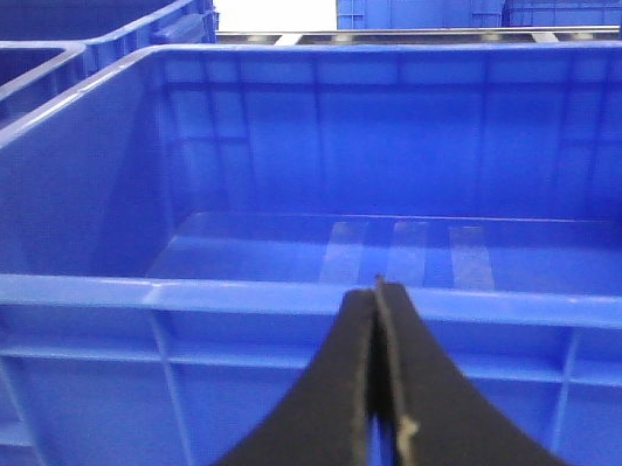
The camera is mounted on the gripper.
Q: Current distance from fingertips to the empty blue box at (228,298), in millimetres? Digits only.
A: 86
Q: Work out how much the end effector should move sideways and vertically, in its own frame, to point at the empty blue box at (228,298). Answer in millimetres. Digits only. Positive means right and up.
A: -48, -34
